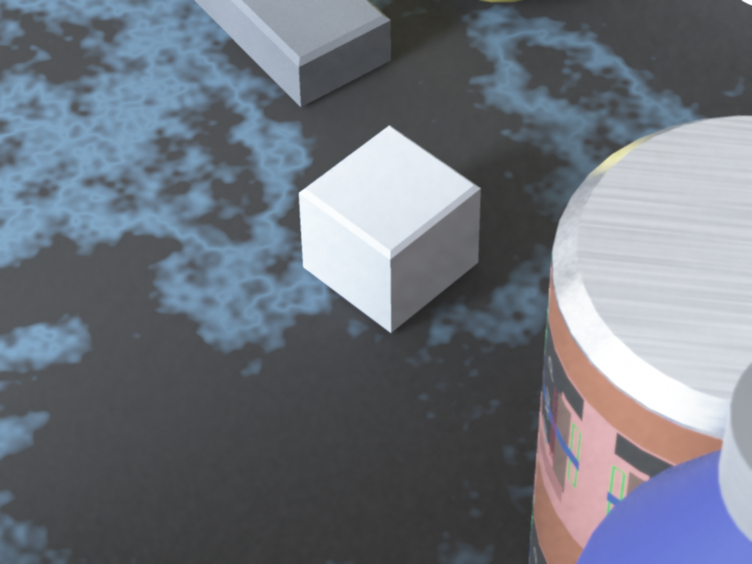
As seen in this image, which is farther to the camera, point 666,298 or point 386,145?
point 386,145

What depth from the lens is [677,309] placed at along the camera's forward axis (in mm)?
365

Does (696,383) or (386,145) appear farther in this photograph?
(386,145)

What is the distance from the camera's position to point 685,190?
1.256ft

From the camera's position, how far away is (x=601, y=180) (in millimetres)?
385

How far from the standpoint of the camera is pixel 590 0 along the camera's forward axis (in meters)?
0.575

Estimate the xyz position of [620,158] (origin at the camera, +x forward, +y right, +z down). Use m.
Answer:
(0.388, 0.043, -0.022)

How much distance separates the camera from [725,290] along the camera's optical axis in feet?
1.208

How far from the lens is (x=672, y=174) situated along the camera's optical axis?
1.264ft

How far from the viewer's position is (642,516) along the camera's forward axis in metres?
0.315

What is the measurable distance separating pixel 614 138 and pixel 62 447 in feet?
0.522

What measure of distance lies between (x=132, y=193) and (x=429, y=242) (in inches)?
3.27

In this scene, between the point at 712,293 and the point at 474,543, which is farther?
the point at 474,543

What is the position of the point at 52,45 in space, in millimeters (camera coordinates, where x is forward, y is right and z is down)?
(567, -84, -61)

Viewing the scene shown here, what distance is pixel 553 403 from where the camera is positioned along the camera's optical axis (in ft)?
1.282

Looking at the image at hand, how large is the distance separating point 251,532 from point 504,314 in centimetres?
8.2

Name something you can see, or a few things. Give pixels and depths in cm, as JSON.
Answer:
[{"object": "block", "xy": [390, 227], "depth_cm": 48.7}]
